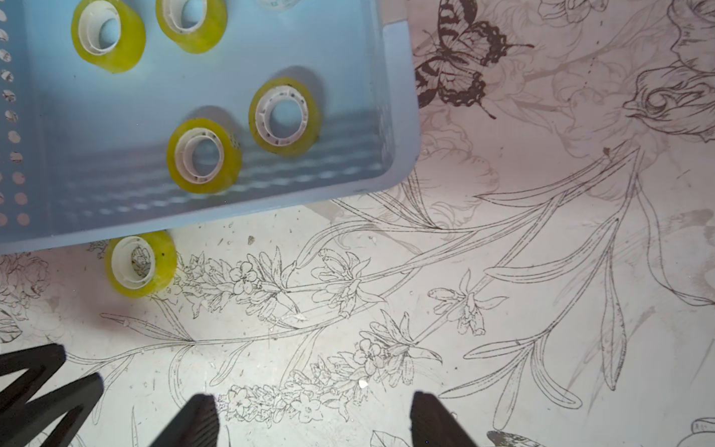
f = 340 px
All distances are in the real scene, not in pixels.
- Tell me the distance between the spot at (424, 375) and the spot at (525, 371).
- 6.1 cm
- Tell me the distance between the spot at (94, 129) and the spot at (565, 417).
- 38.1 cm
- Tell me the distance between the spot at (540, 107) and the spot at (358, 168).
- 11.7 cm
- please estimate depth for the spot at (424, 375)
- 23.1 cm
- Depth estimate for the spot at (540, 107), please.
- 22.6 cm
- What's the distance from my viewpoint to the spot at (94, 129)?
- 24.2 cm
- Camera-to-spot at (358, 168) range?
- 23.0 cm
